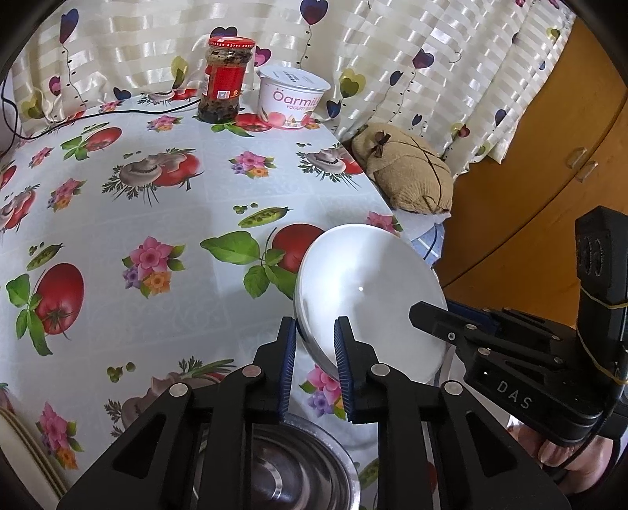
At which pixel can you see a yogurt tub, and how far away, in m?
(293, 96), 0.287 m

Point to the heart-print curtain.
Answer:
[393,47]

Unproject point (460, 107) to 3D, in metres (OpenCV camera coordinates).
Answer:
(0.460, -0.485, 0.529)

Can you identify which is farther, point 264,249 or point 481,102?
point 481,102

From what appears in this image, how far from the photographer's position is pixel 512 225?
1.998 ft

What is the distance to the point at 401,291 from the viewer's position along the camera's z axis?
171 millimetres

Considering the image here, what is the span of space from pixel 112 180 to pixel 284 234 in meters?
0.213

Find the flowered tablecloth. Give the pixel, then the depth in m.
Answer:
(157, 204), 0.198 m

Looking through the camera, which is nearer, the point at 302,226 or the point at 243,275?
the point at 243,275

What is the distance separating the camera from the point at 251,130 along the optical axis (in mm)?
313

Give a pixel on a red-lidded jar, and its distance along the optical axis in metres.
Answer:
[226, 79], 0.240 metres

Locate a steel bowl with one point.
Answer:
[298,475]

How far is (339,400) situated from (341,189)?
24.0 centimetres

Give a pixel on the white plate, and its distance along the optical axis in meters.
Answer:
(369,298), 0.173 meters

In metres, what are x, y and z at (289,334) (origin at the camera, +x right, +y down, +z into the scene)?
(-0.010, 0.031, 0.104)

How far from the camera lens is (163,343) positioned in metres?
0.143

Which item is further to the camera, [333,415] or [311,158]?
[311,158]

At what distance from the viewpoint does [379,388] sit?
0.229 feet

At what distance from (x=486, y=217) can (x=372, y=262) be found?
80.2 centimetres

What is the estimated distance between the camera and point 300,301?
0.120 metres

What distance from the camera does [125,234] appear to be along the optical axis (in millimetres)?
170

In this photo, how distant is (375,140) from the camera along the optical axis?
50.9 cm

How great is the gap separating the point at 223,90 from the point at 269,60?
199mm
